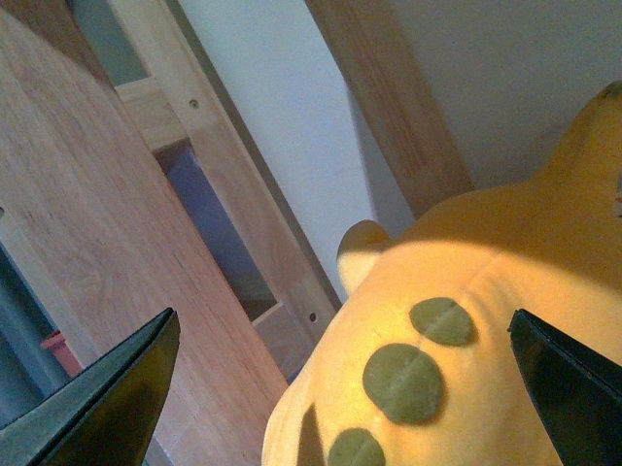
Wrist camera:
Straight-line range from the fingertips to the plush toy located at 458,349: 42 millimeters.
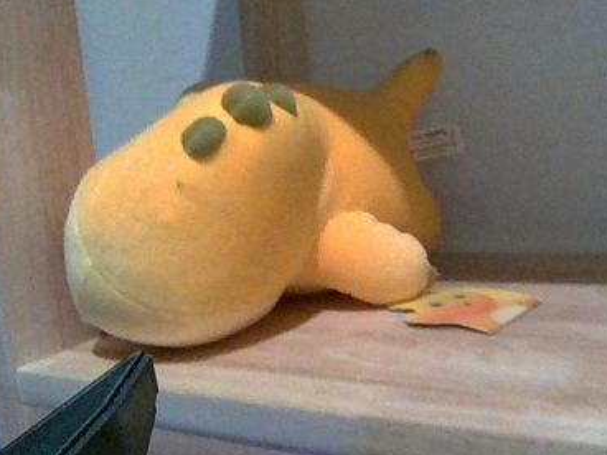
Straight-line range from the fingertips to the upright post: 280 millimeters.
